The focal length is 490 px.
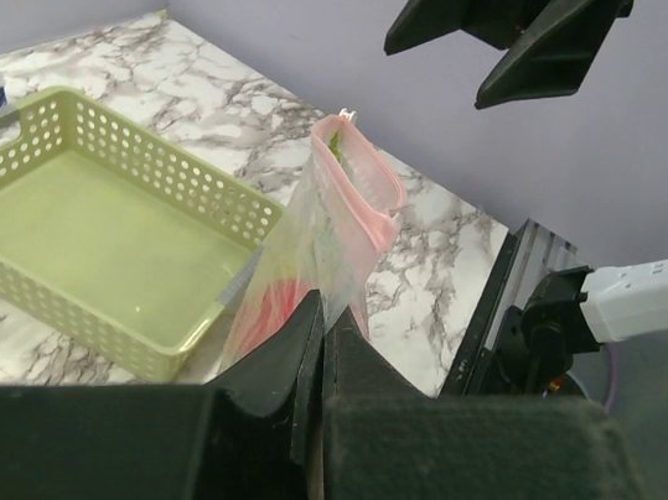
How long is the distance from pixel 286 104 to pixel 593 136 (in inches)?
18.34

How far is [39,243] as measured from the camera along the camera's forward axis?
19.04 inches

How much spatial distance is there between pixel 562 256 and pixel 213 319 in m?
0.587

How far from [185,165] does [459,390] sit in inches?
15.33

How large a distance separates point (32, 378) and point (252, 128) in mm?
448

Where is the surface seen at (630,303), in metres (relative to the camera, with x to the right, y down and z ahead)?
(0.264, 0.048, 0.423)

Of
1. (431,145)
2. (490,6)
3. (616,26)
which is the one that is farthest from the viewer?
(431,145)

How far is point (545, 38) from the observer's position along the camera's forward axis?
0.251 metres

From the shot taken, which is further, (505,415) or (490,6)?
(490,6)

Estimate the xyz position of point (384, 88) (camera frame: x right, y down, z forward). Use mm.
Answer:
(82, -260, 776)

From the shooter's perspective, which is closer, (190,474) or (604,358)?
(190,474)

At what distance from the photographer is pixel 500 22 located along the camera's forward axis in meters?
0.307

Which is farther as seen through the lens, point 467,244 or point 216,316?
point 467,244

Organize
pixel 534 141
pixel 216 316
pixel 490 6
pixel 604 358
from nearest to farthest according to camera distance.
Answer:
pixel 490 6
pixel 216 316
pixel 604 358
pixel 534 141

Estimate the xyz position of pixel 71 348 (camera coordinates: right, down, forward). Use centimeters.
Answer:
(-23.2, 8.7, 43.1)

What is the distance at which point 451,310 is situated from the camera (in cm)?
61.1

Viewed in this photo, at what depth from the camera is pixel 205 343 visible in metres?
0.474

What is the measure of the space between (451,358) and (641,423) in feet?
0.839

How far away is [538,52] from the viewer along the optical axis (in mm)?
254

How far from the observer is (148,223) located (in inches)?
21.40

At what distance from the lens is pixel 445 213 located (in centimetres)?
74.0

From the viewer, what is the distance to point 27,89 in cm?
62.7

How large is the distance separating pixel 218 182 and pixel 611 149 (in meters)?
0.540
